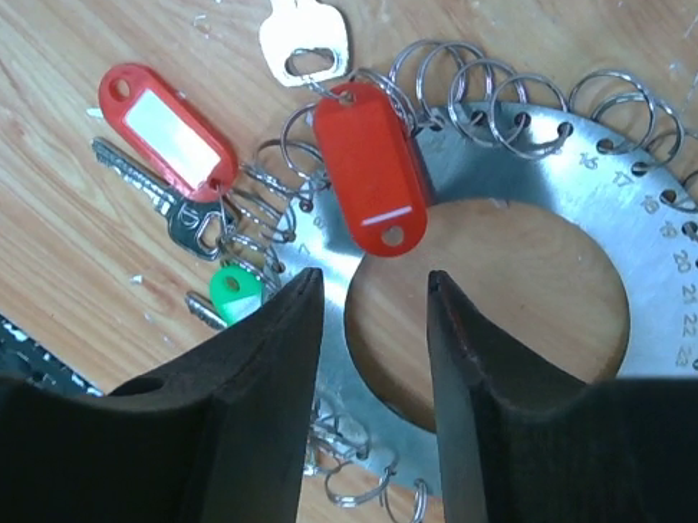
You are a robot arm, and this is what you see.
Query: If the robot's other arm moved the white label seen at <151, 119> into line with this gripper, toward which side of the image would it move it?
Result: right
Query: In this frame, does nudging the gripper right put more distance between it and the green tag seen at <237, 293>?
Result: yes
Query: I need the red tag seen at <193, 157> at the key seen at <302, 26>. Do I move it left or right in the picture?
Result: right
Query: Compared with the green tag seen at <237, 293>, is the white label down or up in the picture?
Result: up
